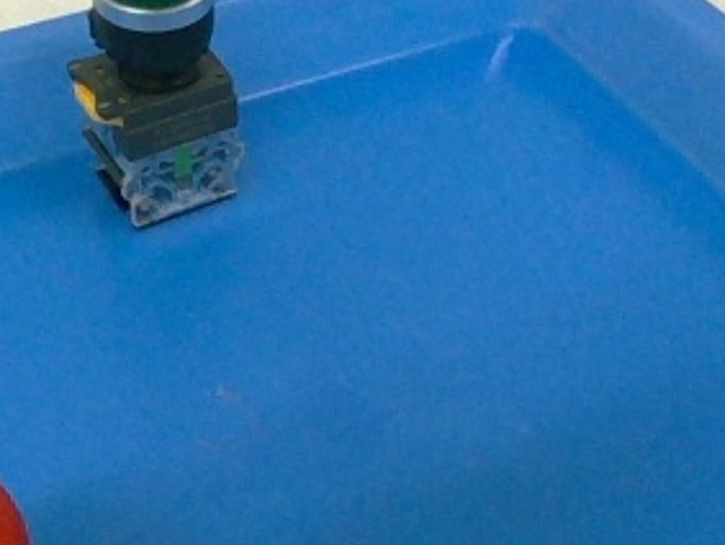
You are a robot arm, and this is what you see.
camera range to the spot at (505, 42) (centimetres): 36.3
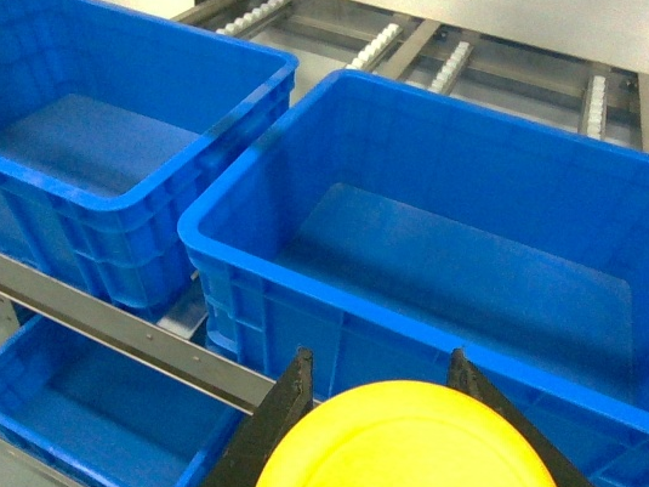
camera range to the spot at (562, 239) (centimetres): 57.4
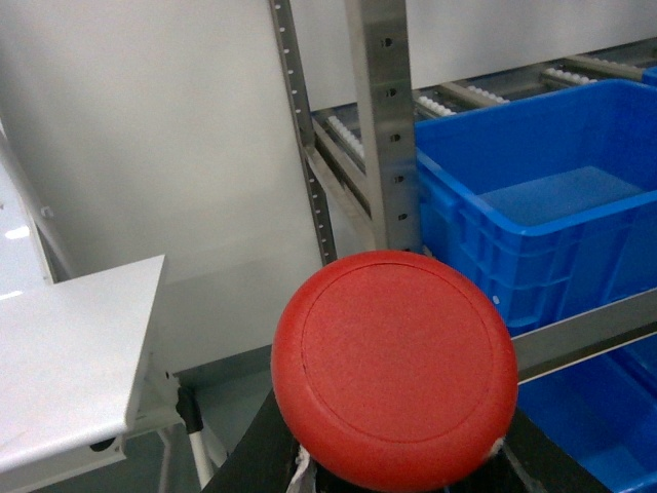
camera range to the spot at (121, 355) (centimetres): 62.7
